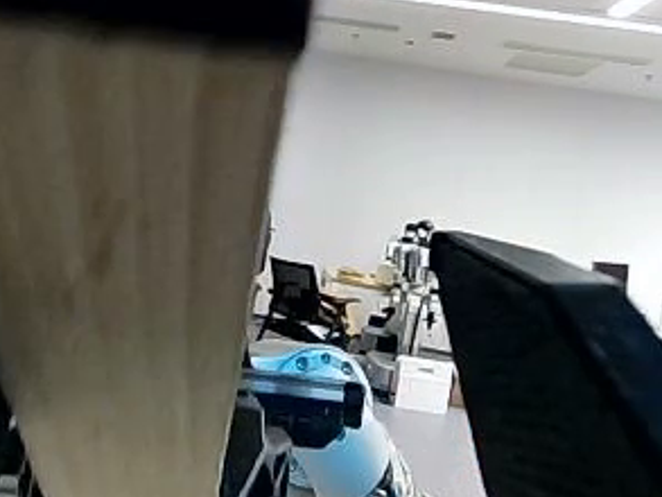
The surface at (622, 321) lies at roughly 67 mm from the camera.
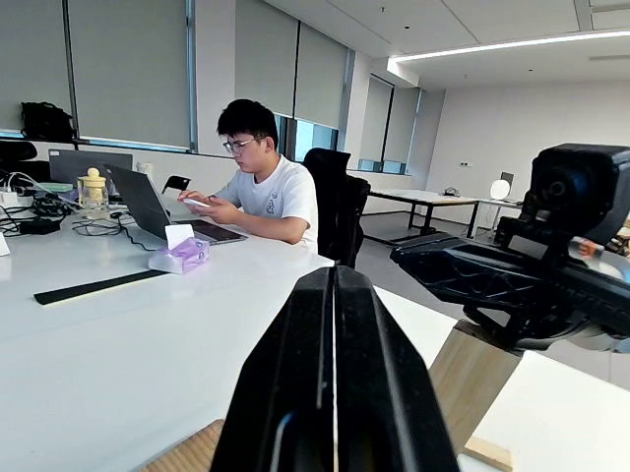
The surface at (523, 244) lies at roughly 174 mm from the camera.
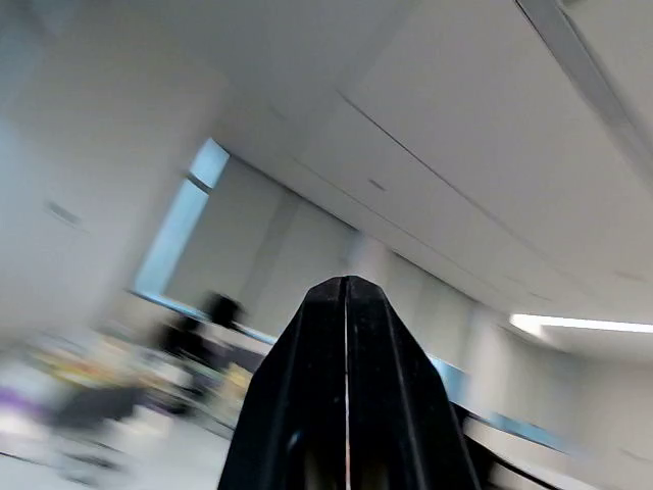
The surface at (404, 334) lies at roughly 66 mm from the camera.
